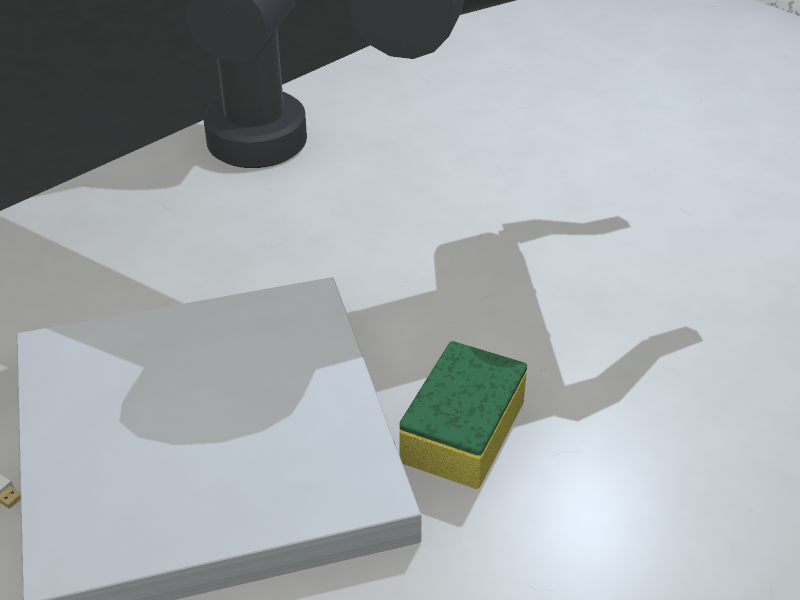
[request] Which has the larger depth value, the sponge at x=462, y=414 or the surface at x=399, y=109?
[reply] the surface at x=399, y=109
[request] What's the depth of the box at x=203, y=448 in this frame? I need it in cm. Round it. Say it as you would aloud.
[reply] seventy-three centimetres
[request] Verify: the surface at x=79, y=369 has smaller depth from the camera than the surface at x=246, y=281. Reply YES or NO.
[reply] YES
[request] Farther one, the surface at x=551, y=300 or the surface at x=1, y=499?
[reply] the surface at x=551, y=300
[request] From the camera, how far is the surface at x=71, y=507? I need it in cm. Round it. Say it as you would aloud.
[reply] sixty-nine centimetres
